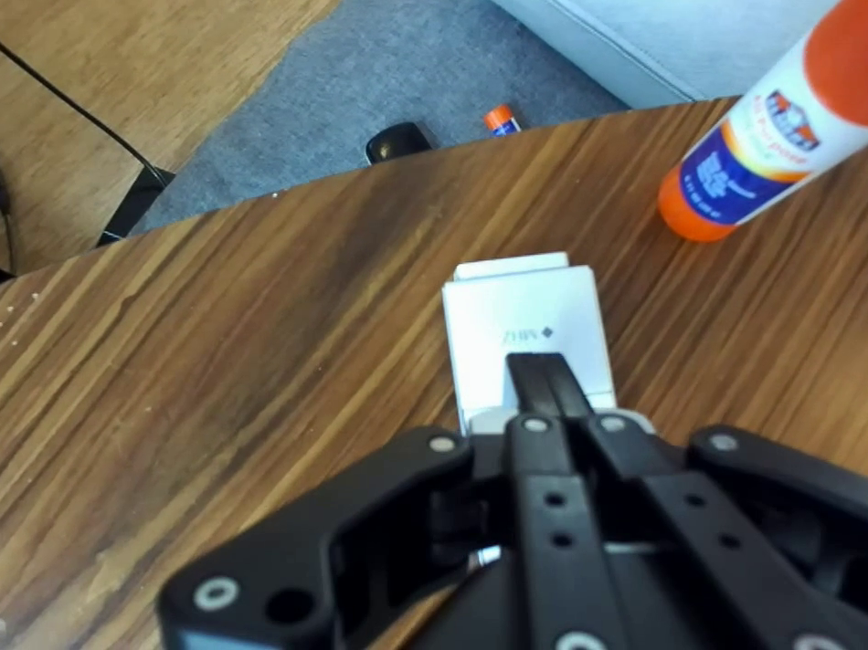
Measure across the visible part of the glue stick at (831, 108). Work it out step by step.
Real size ≈ 2.5 cm
Edge pixels: (793, 48), (857, 149)
Apparent size = sqrt((857 - 793)^2 + (149 - 48)^2) = 120 px
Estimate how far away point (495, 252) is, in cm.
20.8
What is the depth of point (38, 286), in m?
0.205
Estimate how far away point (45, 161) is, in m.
1.241
